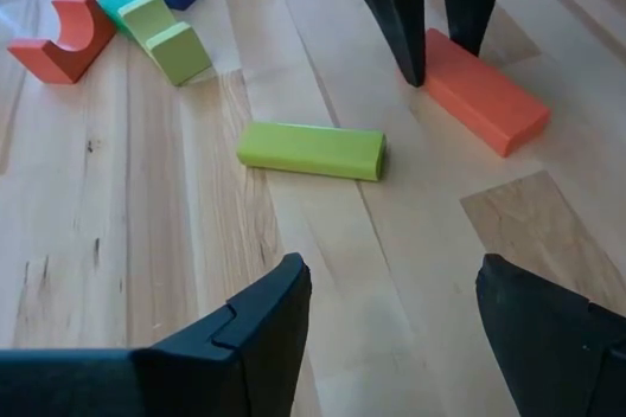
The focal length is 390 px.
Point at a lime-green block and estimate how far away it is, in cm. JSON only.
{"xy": [336, 152], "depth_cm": 19.2}
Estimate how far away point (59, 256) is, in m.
0.20
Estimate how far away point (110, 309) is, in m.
0.18
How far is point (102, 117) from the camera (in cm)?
24.6
